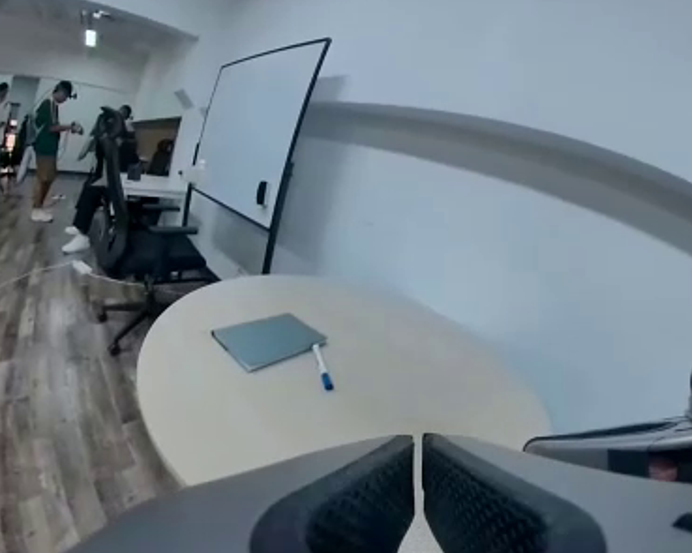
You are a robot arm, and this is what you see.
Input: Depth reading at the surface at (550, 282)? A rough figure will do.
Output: 0.84 metres
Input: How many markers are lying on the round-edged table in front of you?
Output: There is one marker on the table.
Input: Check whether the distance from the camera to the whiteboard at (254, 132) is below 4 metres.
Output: Yes
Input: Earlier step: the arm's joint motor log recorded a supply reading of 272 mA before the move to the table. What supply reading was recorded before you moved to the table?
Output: 272 mA
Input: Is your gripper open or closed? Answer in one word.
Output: Closed
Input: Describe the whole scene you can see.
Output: You are facing a pale, round-edged table with a blue-grey notebook and a marker on it, next to a light-coloured wall. A framed whiteboard stands behind it, with a black office chair to the left on a wood-look floor. A few people are further back in the room.
